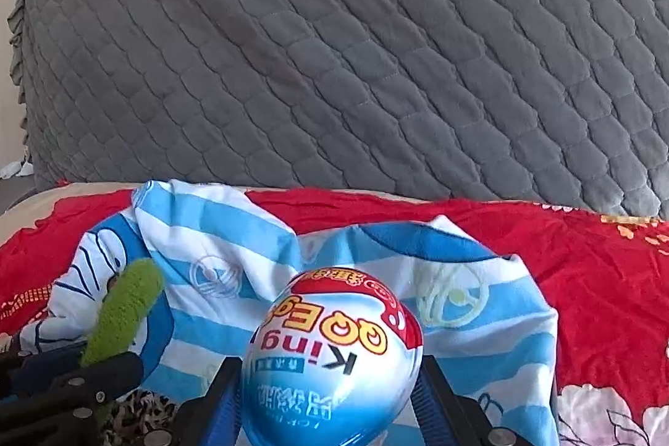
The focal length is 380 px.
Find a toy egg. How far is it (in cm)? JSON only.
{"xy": [333, 357], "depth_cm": 8.9}
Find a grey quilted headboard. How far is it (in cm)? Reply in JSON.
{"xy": [415, 15], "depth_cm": 35.1}
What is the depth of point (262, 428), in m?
0.09
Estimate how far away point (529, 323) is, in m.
0.17
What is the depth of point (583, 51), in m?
0.31
